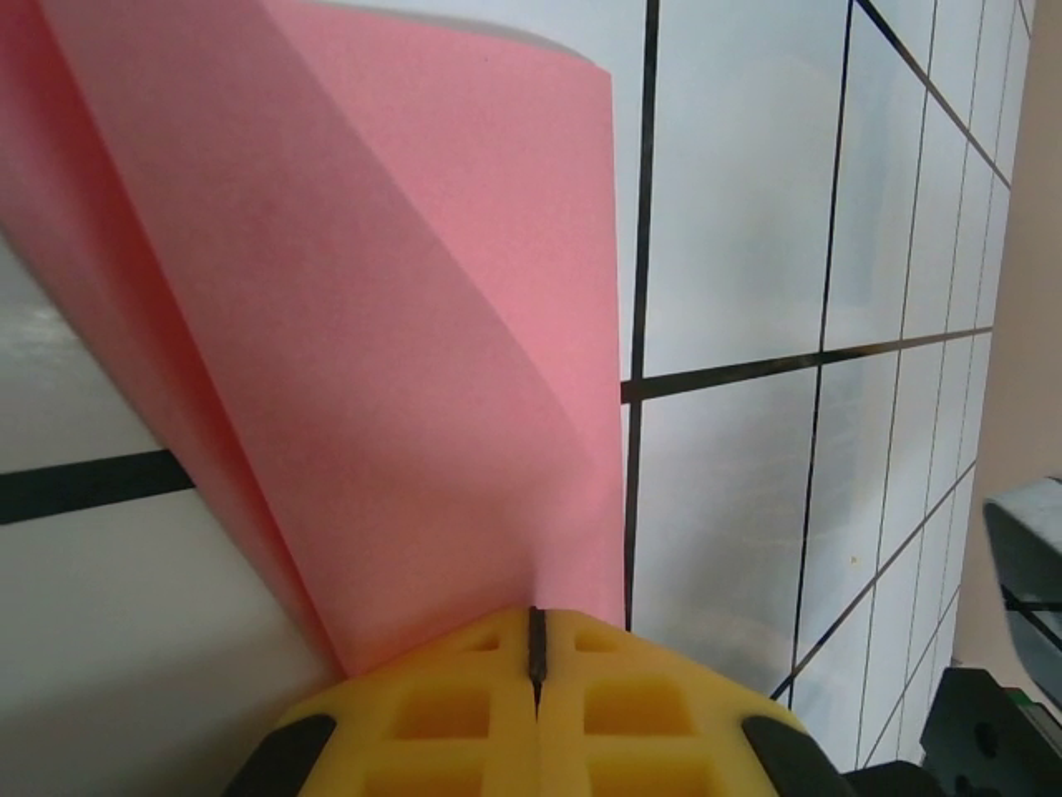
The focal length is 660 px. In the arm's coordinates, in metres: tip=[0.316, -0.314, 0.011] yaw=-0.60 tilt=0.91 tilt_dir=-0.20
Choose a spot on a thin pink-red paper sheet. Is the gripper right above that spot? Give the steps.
Thin pink-red paper sheet: at (319, 223)
Going straight down, the gripper lands at: (510, 630)
Error right in the picture ≈ -0.029 m
Error up in the picture ≈ 0.055 m
Picture right, in the arm's axes = (cos(yaw), sin(yaw)) = (cos(-0.60), sin(-0.60)) = (0.825, -0.565)
Picture up, in the arm's axes = (-sin(yaw), cos(yaw)) = (0.565, 0.825)
Move = error right × picture right + error up × picture up = -0.029 × (0.825, -0.565) + 0.055 × (0.565, 0.825) = (0.007, 0.062) m
Target = tip + move = (0.316, -0.314) + (0.007, 0.062) = (0.323, -0.252) m
Length of the move = √(0.007² + 0.062²) = 0.062 m
Lined up (within 0.02 m)? 0.062 ≥ 0.02, so no
